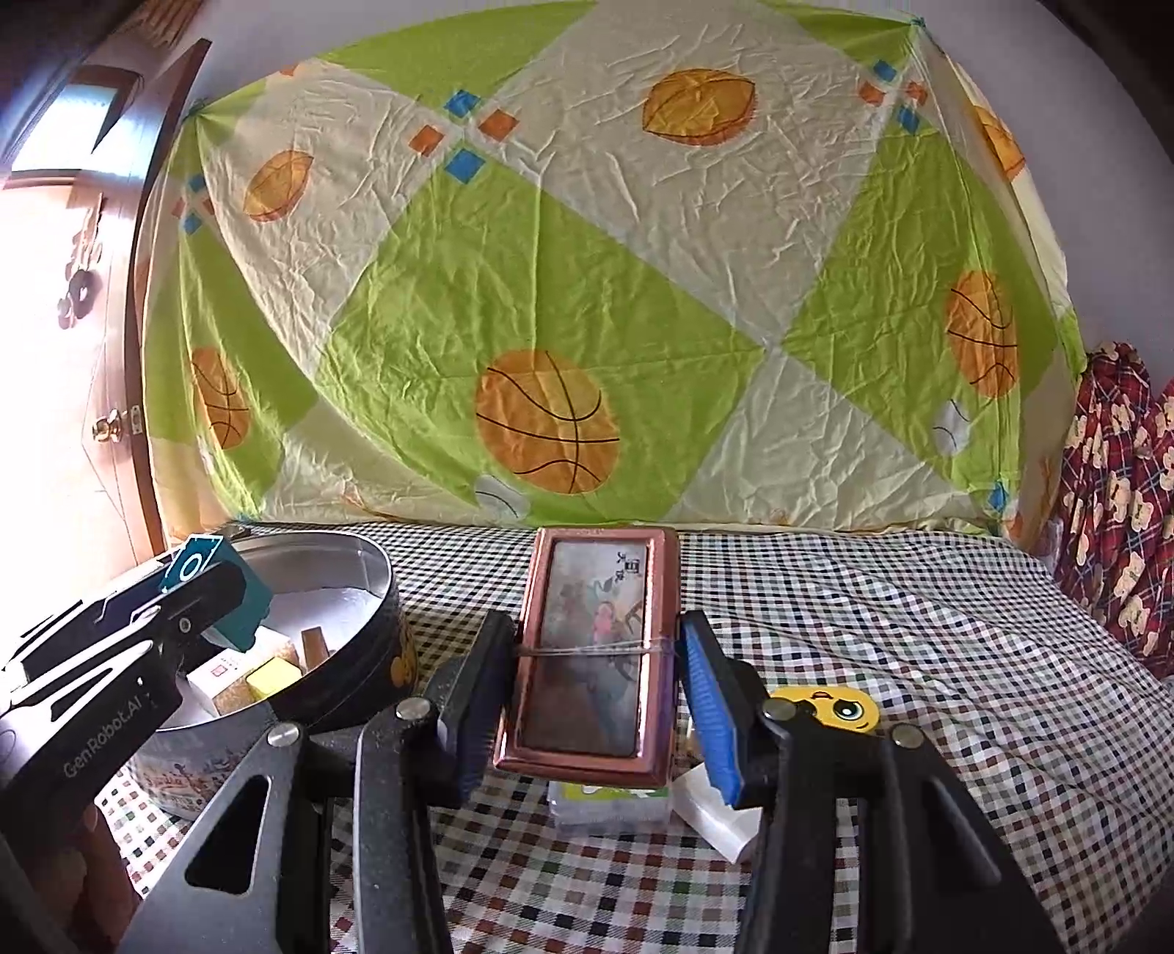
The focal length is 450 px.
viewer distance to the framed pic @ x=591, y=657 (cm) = 10.8
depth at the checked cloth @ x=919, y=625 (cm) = 29.1
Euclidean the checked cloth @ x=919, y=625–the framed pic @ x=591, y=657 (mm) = 332
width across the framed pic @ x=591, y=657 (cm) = 3.9
